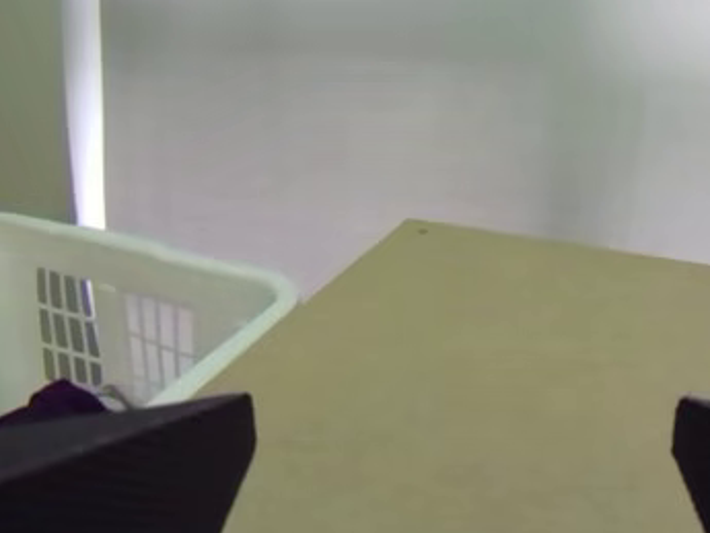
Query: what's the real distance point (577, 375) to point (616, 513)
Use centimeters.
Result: Around 11.3 centimeters.
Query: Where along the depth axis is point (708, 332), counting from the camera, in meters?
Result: Looks like 0.411 meters.
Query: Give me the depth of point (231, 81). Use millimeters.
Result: Depth: 695 millimeters.
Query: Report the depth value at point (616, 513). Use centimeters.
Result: Depth: 27.0 centimeters.
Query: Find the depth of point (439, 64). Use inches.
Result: Roughly 24.0 inches from the viewpoint.
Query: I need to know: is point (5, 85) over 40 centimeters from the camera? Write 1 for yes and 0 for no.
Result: 1
